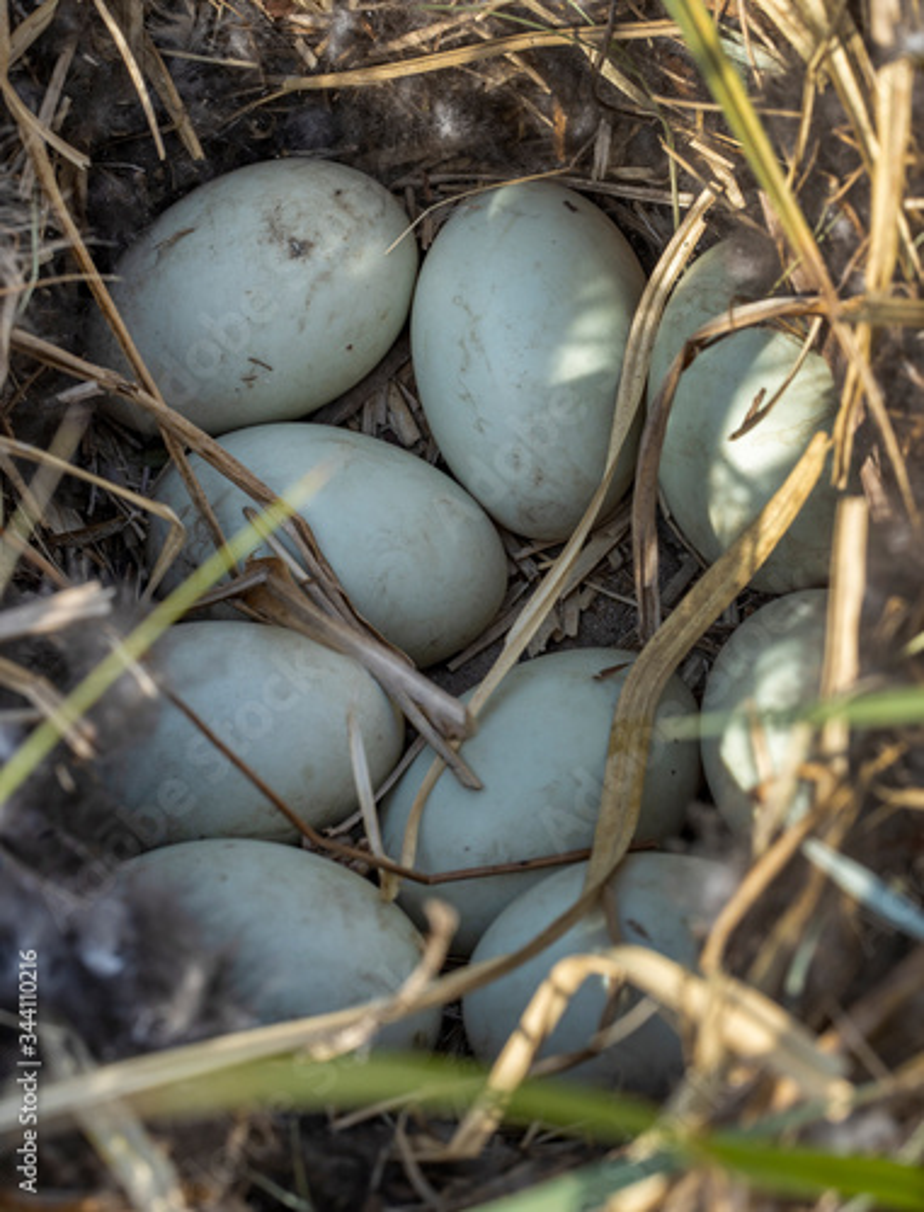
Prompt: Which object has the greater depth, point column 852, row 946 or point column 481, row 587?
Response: Of the two, point column 852, row 946 and point column 481, row 587, the farther is point column 481, row 587.

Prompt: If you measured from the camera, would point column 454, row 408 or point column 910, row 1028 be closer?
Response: The nearer to the camera, of point column 454, row 408 and point column 910, row 1028, is point column 910, row 1028.

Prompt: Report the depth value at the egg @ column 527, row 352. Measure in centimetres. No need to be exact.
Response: From the lens, the egg @ column 527, row 352 is about 31 cm away.

